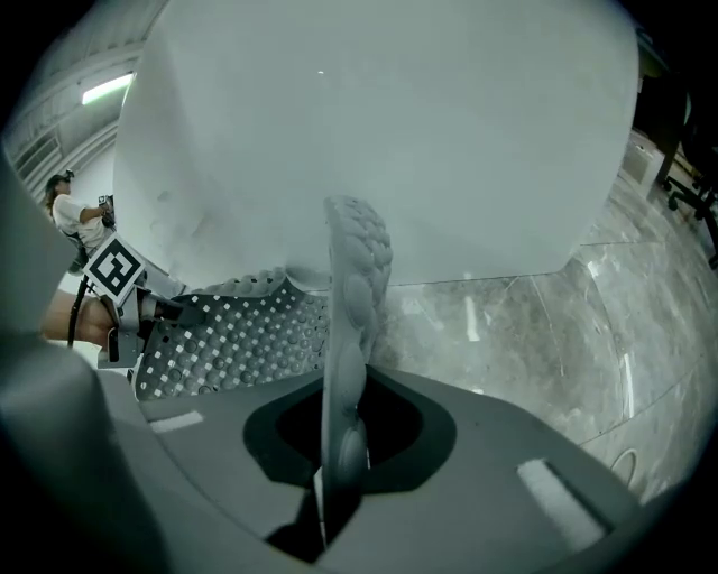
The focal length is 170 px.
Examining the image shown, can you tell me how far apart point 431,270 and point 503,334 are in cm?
16.7

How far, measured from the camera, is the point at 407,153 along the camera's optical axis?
0.484 feet

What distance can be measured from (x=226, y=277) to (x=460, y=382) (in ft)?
2.184

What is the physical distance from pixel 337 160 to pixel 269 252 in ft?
0.800

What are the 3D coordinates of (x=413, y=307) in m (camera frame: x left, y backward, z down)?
(-0.107, -0.313, 0.048)

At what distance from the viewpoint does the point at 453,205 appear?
18.6 cm

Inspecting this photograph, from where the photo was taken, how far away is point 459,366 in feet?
0.749

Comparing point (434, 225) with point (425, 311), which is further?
point (425, 311)

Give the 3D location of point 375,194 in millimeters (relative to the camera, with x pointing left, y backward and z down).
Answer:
(-22, -196, -110)

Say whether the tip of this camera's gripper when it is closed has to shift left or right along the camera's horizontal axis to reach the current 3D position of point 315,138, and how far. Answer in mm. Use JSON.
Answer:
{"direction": "left", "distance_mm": 38}

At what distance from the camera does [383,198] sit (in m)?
0.199

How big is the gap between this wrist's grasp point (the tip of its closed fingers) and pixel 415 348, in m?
0.206

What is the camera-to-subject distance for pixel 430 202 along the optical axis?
19.0 centimetres

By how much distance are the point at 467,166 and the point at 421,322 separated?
24.9 cm

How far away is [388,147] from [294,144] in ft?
0.344

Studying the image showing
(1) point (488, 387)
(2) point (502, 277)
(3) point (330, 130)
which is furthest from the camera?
(2) point (502, 277)

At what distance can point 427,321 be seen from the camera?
0.946 ft

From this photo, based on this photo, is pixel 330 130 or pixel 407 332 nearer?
pixel 330 130

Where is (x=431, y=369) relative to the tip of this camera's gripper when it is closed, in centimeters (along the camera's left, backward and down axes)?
(-12.7, -13.7, 8.7)

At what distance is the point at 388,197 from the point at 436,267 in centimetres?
15.7

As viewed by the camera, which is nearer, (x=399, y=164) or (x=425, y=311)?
(x=399, y=164)

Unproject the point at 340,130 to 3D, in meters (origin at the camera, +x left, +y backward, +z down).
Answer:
(0.017, -0.138, -0.156)

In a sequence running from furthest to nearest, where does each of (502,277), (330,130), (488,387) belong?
1. (502,277)
2. (488,387)
3. (330,130)

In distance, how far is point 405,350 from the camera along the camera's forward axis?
277mm

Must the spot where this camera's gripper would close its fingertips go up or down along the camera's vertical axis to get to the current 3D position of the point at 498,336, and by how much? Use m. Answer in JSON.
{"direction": "down", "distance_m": 0.036}

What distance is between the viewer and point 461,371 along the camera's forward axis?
22.2 centimetres

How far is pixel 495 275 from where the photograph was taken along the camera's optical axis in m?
0.268
